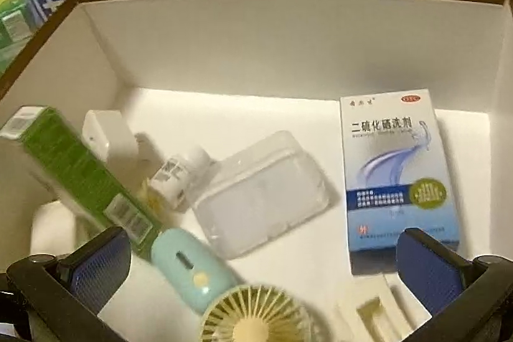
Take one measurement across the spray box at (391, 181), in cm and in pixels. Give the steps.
Physical size ≈ 6.4 cm
Edges: (345, 186), (449, 176)
Apparent size = √((449 - 345)² + (186 - 176)²) = 104 px
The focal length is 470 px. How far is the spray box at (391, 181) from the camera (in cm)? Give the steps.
Distance from the camera = focal length · physical size / apparent size = 470 · 6.4 / 104 = 28.9 cm
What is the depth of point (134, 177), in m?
0.37
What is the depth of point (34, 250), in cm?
30.9
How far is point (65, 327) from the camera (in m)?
0.07
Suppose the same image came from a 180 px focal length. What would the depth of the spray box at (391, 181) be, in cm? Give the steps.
Distance from the camera = focal length · physical size / apparent size = 180 · 6.4 / 104 = 11.1 cm
